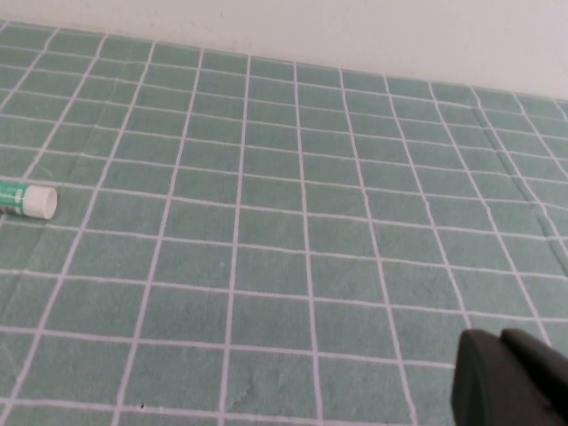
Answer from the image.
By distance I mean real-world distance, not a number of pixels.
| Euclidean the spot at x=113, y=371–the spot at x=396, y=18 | 46.0 cm |
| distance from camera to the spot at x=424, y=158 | 48.4 cm |
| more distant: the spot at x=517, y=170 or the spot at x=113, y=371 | the spot at x=517, y=170 |
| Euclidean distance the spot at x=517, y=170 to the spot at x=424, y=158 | 8.7 cm |
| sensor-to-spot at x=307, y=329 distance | 31.5 cm |
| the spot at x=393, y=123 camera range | 52.4 cm |
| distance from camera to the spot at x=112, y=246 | 34.1 cm |
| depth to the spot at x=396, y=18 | 56.6 cm |
